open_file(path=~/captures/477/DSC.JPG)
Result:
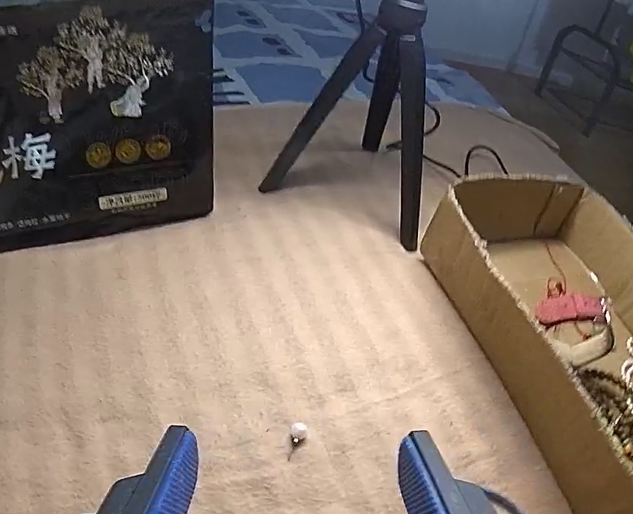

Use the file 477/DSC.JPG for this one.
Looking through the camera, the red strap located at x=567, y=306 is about 25 cm away.
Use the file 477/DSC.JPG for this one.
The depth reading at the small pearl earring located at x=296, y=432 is 22 cm.
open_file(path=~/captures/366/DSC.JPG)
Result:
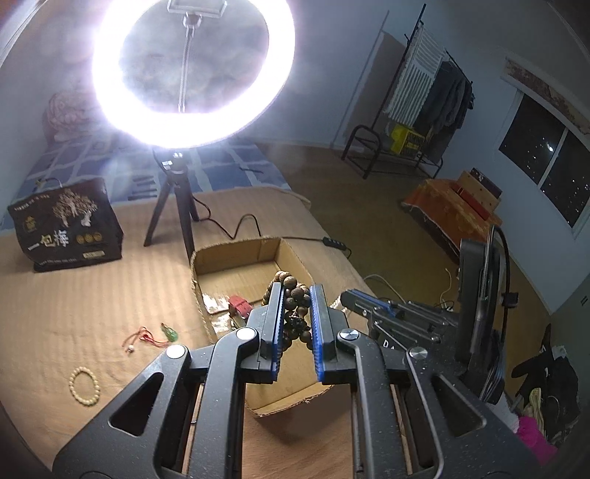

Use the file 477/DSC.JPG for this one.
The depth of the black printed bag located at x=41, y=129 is 25 cm.
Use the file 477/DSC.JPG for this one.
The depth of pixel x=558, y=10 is 178 cm.
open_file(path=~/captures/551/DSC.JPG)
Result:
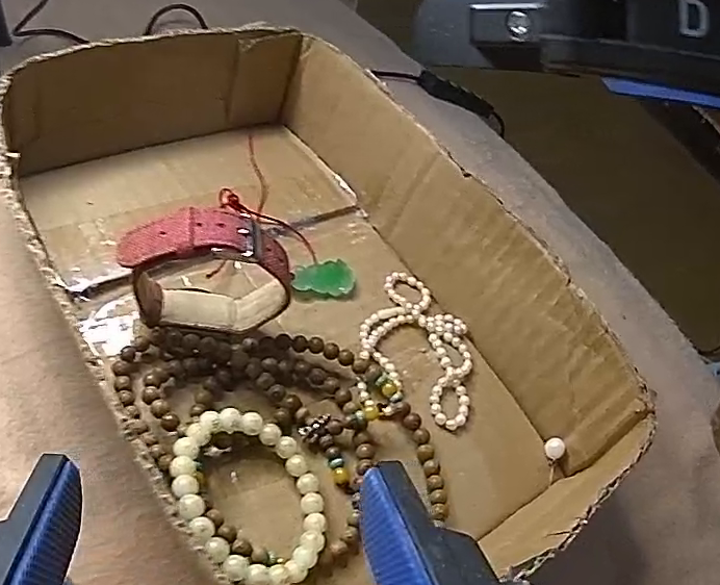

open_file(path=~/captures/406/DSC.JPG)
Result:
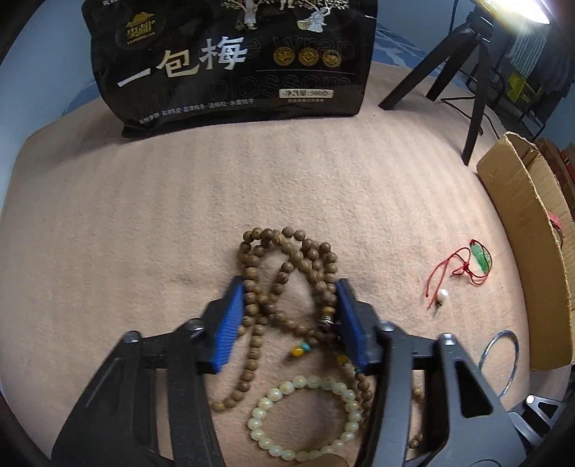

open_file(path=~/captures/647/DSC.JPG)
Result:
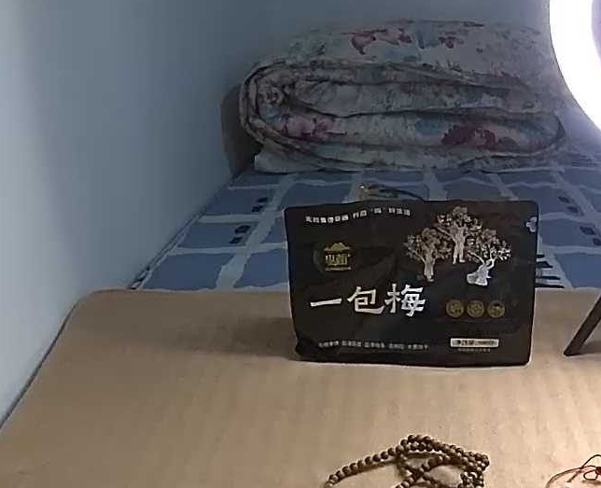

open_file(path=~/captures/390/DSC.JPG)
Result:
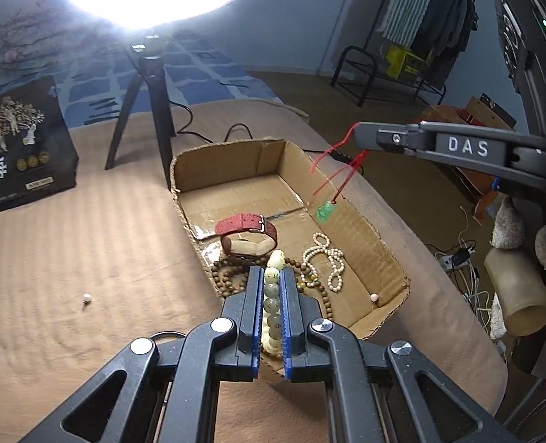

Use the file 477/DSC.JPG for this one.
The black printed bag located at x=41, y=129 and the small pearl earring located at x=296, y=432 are 24 cm apart.
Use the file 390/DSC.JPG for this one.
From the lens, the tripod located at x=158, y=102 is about 26 cm away.
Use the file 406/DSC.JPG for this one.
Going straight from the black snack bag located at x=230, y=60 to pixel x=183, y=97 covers 5 cm.
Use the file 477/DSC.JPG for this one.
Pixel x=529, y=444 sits 24 cm from the camera.
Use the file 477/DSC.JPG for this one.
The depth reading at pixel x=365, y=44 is 30 cm.
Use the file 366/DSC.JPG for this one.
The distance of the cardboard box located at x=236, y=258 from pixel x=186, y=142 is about 21 cm.
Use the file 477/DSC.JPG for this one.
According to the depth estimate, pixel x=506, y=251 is 36 cm from the camera.
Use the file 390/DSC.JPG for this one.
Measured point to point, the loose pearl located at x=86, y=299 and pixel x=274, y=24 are 186 cm apart.
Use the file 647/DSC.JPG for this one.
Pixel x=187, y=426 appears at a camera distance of 48 cm.
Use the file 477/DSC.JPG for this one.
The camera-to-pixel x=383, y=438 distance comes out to 23 cm.
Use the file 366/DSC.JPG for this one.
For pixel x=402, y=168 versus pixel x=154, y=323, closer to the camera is pixel x=154, y=323.
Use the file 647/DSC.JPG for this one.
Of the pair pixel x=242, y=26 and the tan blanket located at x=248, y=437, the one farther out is pixel x=242, y=26.
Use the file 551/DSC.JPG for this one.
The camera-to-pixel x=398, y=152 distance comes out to 30 cm.
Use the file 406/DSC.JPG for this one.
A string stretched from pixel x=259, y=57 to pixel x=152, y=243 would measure 16 cm.
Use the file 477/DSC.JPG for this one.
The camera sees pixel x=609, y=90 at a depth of 146 cm.
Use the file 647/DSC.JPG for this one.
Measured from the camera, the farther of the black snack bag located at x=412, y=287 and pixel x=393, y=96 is pixel x=393, y=96.
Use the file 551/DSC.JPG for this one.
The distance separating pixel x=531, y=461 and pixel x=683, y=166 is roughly 136 cm.
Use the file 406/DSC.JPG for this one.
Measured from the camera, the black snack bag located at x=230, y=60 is 13 cm away.
